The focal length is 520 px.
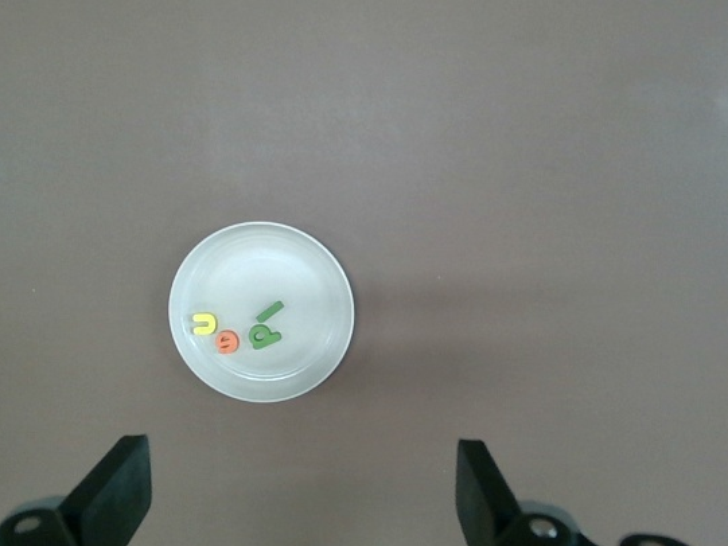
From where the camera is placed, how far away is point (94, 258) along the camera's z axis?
0.565m

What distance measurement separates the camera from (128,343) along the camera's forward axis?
1.901 feet

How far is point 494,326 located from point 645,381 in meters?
0.184

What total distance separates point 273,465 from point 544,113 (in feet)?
1.624

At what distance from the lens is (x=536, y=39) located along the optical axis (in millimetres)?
544

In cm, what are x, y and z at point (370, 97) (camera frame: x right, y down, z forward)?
(0.7, -18.6, 54.8)

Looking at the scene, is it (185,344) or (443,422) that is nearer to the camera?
(185,344)

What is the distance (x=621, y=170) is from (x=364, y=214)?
0.281 metres

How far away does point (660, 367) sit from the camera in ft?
1.961

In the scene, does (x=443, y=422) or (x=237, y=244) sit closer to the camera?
(x=237, y=244)

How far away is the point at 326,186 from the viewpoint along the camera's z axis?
560 mm

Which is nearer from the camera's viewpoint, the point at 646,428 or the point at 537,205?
the point at 537,205

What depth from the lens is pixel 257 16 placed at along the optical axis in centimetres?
53.2

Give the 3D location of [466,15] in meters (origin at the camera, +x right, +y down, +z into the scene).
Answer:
(0.106, -0.269, 0.539)

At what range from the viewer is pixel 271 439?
1.966 feet

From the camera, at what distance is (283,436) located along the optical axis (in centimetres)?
59.9

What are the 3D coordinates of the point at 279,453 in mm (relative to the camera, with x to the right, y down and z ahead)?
(-98, 209, 602)

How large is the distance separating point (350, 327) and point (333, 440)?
142mm

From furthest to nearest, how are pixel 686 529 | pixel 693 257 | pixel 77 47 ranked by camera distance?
pixel 686 529
pixel 693 257
pixel 77 47

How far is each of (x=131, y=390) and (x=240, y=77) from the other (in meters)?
0.372

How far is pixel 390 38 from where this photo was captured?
21.24 inches

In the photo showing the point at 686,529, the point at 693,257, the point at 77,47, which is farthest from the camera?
the point at 686,529

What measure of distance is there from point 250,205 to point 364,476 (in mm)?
337
